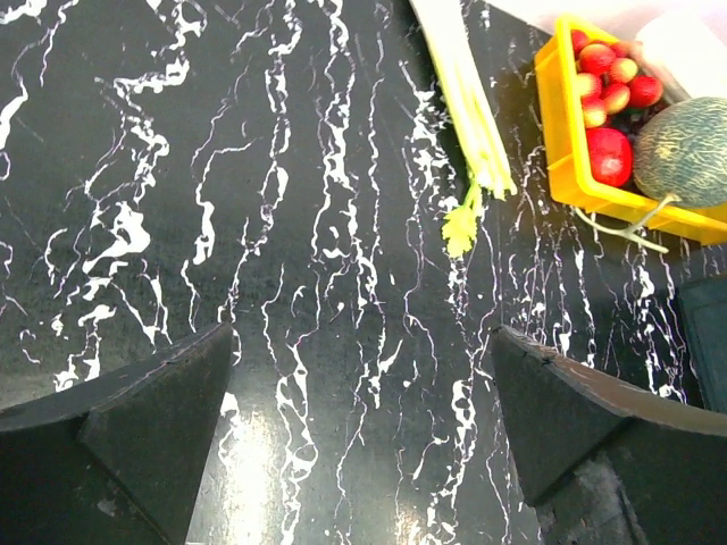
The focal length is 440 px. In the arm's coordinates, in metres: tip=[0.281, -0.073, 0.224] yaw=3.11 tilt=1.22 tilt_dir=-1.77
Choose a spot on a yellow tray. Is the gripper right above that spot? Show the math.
Yellow tray: pixel (574, 186)
Going straight down, the gripper lands at: (239, 381)
Error right in the picture ≈ 0.344 m
Error up in the picture ≈ 0.229 m
Picture right, in the arm's axes = (cos(yaw), sin(yaw)) = (cos(3.11), sin(3.11)) = (-1.000, 0.032)
Picture up, in the arm's axes = (-sin(yaw), cos(yaw)) = (-0.032, -1.000)
Move = error right × picture right + error up × picture up = 0.344 × (-1.000, 0.032) + 0.229 × (-0.032, -1.000) = (-0.351, -0.218) m
Target = tip + move = (0.281, -0.073) + (-0.351, -0.218) = (-0.070, -0.291) m
Length of the move = √((-0.351)² + (-0.218)²) = 0.413 m
Lined up (within 0.02 m)? 0.413 ≥ 0.02, so no
